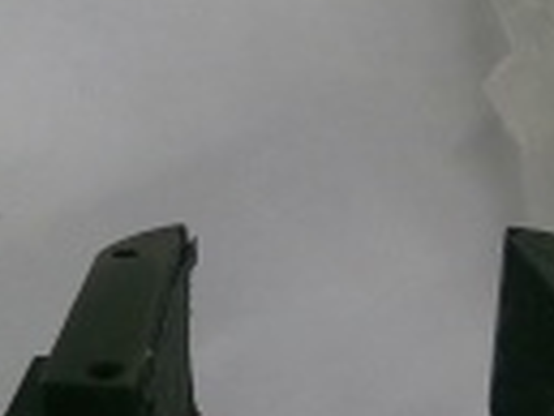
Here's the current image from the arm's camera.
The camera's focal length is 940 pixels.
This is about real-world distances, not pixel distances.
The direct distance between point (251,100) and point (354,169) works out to 24 mm.
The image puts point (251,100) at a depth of 181 mm.
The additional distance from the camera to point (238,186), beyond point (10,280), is 24 mm.
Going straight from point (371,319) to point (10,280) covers 64 mm.
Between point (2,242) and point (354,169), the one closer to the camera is point (2,242).
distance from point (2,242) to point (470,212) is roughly 92 mm
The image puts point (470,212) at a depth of 190 mm.
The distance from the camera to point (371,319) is 170 mm.
